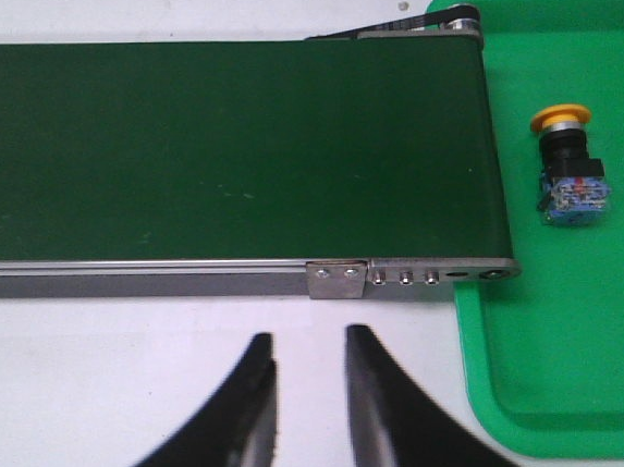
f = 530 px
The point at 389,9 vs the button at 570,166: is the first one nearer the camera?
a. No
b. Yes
a.
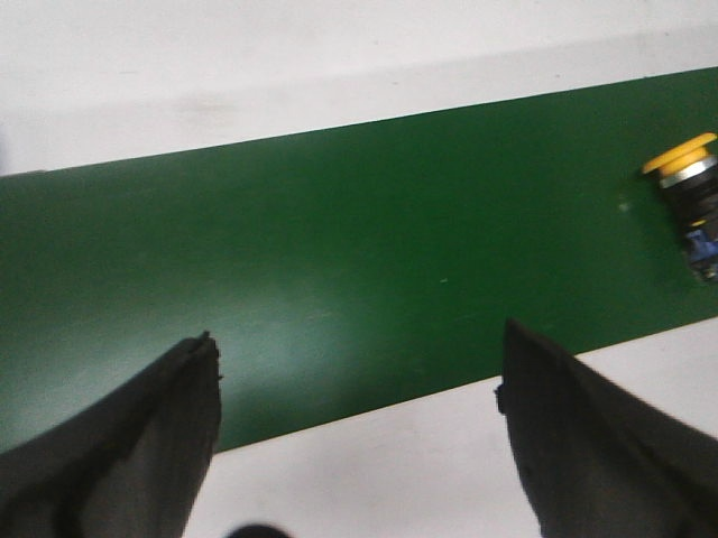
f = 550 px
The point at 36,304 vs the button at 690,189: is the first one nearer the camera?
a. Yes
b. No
a.
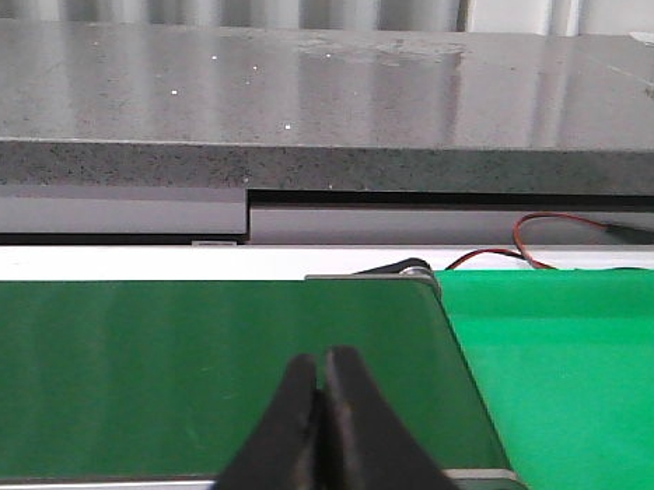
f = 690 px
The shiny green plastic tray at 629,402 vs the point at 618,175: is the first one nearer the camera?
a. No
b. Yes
b.
